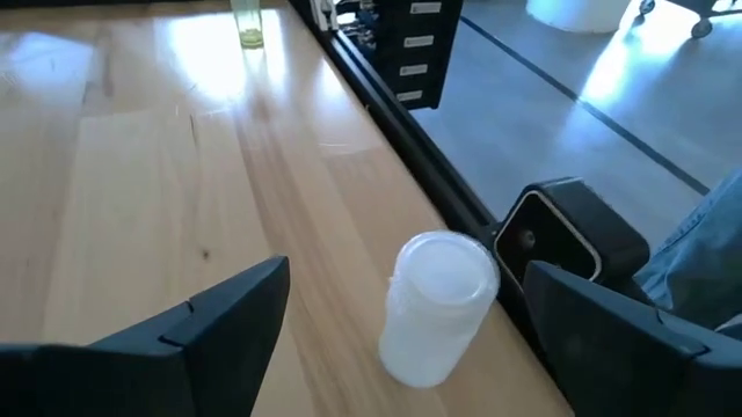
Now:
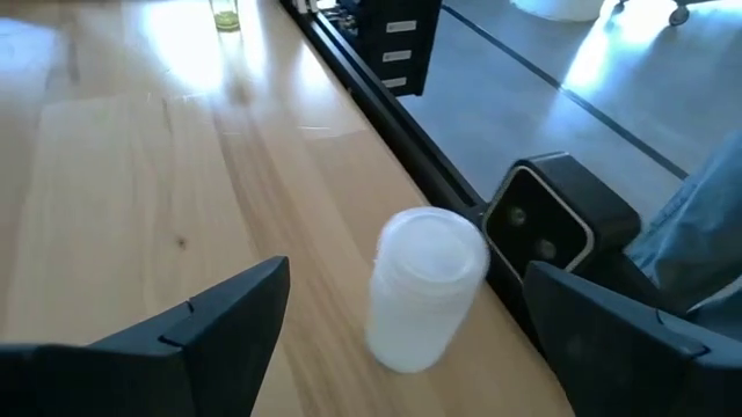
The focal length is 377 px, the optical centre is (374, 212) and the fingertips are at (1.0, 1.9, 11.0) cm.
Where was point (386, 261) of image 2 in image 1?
[402, 283]
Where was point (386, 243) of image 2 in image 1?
[402, 264]
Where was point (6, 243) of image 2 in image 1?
[46, 250]
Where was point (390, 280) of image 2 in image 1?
[404, 301]
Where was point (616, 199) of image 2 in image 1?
[624, 227]
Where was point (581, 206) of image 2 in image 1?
[589, 233]
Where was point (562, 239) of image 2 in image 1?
[571, 262]
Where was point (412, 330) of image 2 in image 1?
[424, 348]
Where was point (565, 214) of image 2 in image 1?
[573, 240]
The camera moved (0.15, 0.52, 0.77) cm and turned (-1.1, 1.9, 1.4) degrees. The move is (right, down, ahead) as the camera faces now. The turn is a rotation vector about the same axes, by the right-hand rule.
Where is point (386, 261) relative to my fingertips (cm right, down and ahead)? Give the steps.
Same point in image 1: (402, 283)
Lens distortion: small
Without the rotation = (402, 283) rotated by (1.1, -1.9, -1.4) degrees = (391, 275)
Shift in y = 275 - 261 = 14 px
Pixels from centre = 275 - 212 = 63 px
Depth = (focal length * move down - pixels from centre * move ahead) / shift = (377 * 0.52 - 63 * 0.77) / 14 = (196.04 - 48.51) / 14 = 147.53 / 14 = 10.5 cm
Right of the camera = (x - centre x) * depth / focal length = (386 - 374) * 10.5 / 377 = 0.3 cm
Down from the camera = (y - centre y) * depth / focal length = (261 - 212) * 10.5 / 377 = 1.4 cm
From the fingertips = (right, down, depth) - fingertips = (0.3, 1.4, 10.5) - (1.0, 1.9, 11.0) = (-0.7, -0.5, -0.5) cm
Would the fingertips close on that exact spot? yes
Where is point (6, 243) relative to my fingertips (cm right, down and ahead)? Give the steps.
Same point in image 1: (46, 250)
Lens distortion: small
Without the rotation = (46, 250) rotated by (1.1, -1.9, -1.4) degrees = (25, 252)
Shift in x = 25 - 6 = 19 px
Pixels from centre = 25 - 374 = -349 px
Depth = (focal length * move right - pixels from centre * move ahead) / shift = (377 * 0.15 - (-349) * 0.77) / 19 = (56.55 - (-268.73)) / 19 = 325.28 / 19 = 17.1 cm
Right of the camera ≈ -16.9 cm
Down from the camera ≈ 1.5 cm
From the fingertips = (right, down, depth) - fingertips = (-16.9, 1.5, 17.1) - (1.0, 1.9, 11.0) = (-17.9, -0.4, 6.1) cm
Would the fingertips close on that exact spot? no
